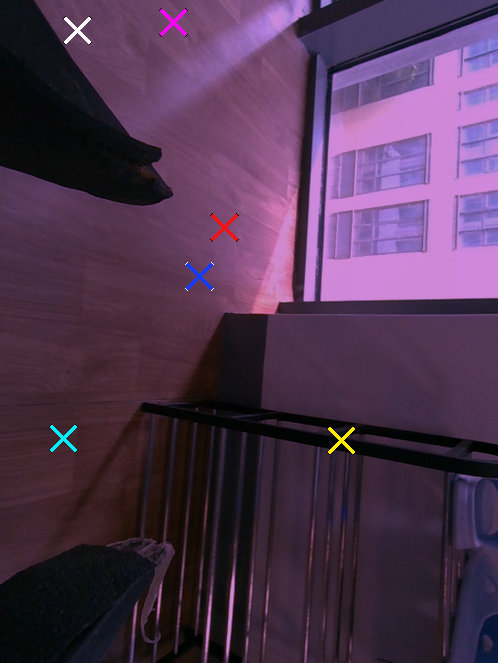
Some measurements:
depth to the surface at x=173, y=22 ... 83.1 centimeters.
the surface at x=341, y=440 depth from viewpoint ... 53.6 centimeters.
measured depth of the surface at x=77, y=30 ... 67.4 centimeters.
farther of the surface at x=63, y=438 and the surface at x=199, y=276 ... The surface at x=199, y=276.
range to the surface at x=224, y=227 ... 97.9 centimeters.
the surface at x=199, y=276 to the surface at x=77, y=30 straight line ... 47.7 centimeters.
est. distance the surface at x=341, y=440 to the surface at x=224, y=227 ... 61.3 centimeters.
